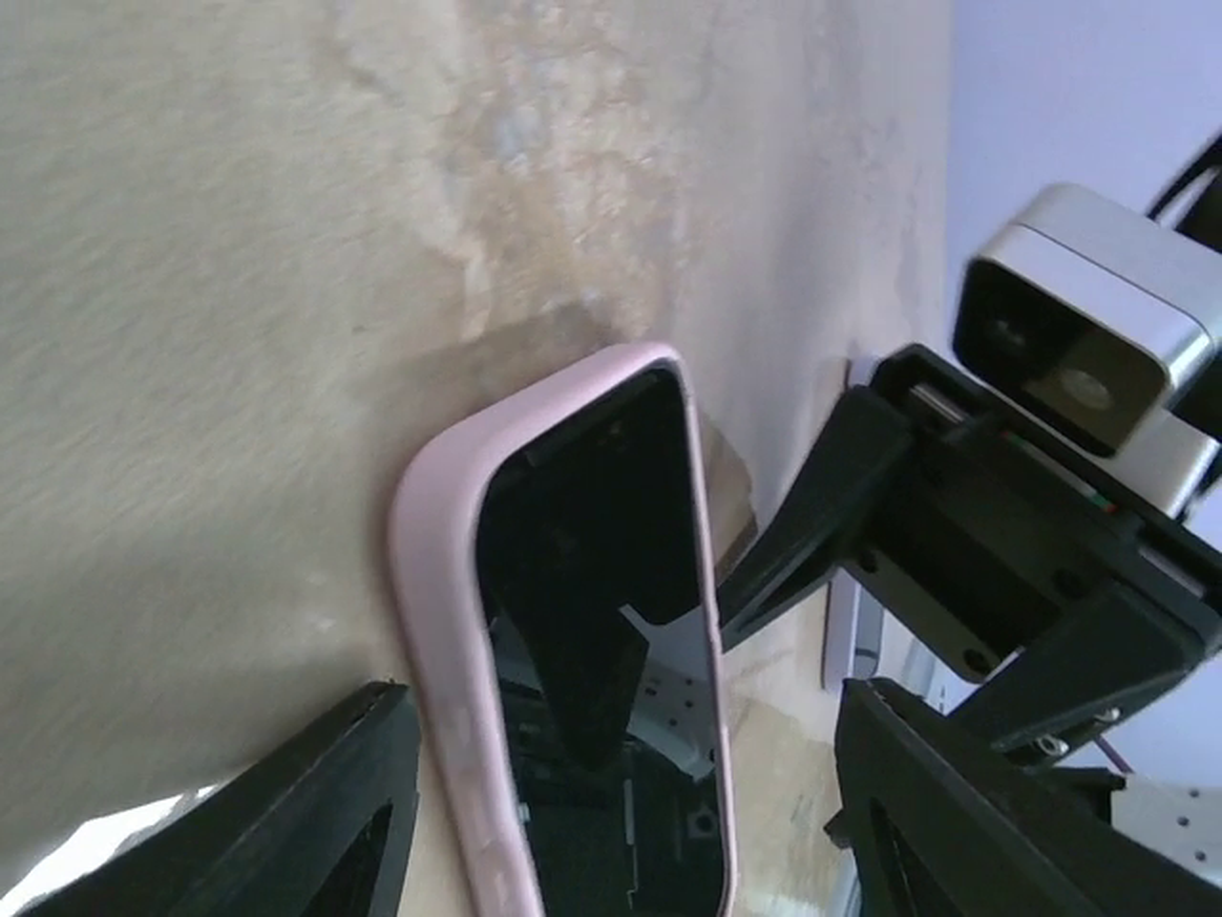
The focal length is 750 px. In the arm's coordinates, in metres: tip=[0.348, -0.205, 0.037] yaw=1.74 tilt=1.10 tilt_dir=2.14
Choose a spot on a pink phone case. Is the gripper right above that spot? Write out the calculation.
Pink phone case: pixel (434, 514)
Spot straight below the gripper: (514, 699)
Gap right in the image ~ -0.011 m
Gap up in the image ~ 0.027 m
Image right, in the arm's axes = (cos(yaw), sin(yaw)) = (cos(1.74), sin(1.74)) = (-0.168, 0.986)
Image up, in the arm's axes = (-sin(yaw), cos(yaw)) = (-0.986, -0.168)
Move = gap right * image right + gap up * image up = -0.011 * (-0.168, 0.986) + 0.027 * (-0.986, -0.168) = (-0.025, -0.015) m
Goal = tip + move = (0.348, -0.205) + (-0.025, -0.015) = (0.323, -0.220) m
Length of the move = sqrt((-0.025)**2 + (-0.015)**2) = 0.029 m
Lined up (within 0.02 m)? 0.029 >= 0.02, so no
